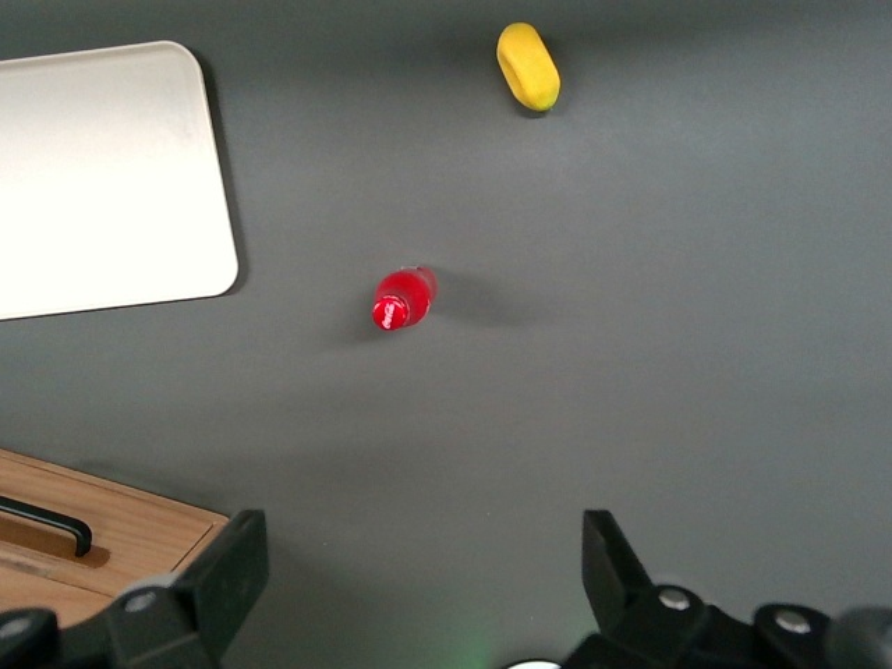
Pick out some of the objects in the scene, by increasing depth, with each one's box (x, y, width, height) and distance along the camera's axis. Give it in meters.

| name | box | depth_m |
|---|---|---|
| red bottle | [372, 268, 66, 62] | 0.497 |
| yellow mango | [496, 22, 64, 90] | 0.510 |
| white tray | [0, 42, 238, 277] | 0.594 |
| wooden drawer box | [0, 450, 227, 176] | 0.606 |

